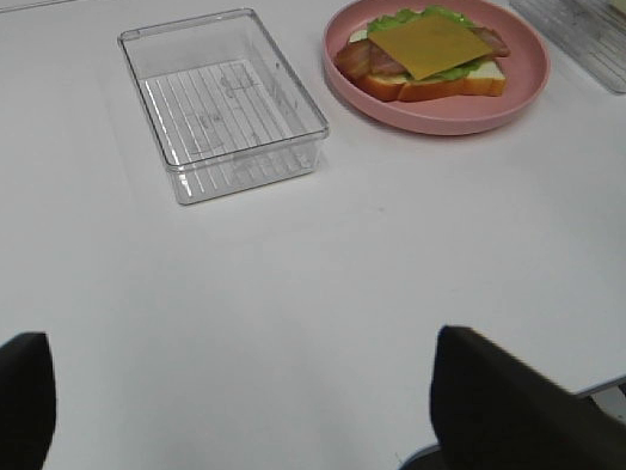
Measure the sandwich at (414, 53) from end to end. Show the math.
Physical size ~ 16.4 cm
Endpoints: (334, 58), (507, 48)
Apparent size = sqrt((507 - 334)**2 + (58 - 48)**2) = 173 px
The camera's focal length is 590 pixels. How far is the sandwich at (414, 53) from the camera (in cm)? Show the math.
Distance = focal length * physical size / apparent size = 590 * 16.4 / 173 = 55.9 cm
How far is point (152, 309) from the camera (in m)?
0.411
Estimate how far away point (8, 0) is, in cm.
67.0
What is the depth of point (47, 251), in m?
0.444
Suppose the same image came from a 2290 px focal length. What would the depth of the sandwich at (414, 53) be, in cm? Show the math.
Distance = focal length * physical size / apparent size = 2290 * 16.4 / 173 = 217.1 cm
